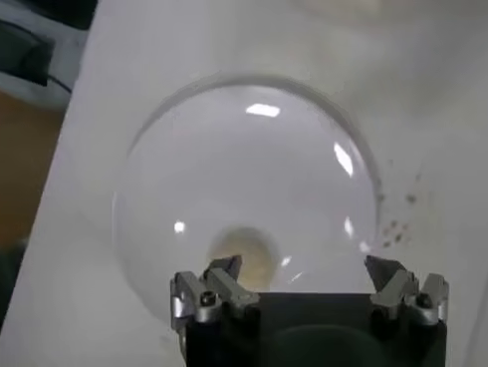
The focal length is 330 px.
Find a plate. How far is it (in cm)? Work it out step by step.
Pixel: (206, 171)
Opposite edges: (113, 211), (377, 174)
Span in pixels = sqrt((377 - 113)**2 + (211 - 174)**2) = 267 px
Actual span ~ 33.4 cm
Distance from the camera = focal length * actual span / span in pixels = 330 * 33.4 / 267 = 41.3 cm
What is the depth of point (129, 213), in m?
0.390
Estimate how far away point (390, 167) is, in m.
0.436
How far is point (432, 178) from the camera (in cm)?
44.5
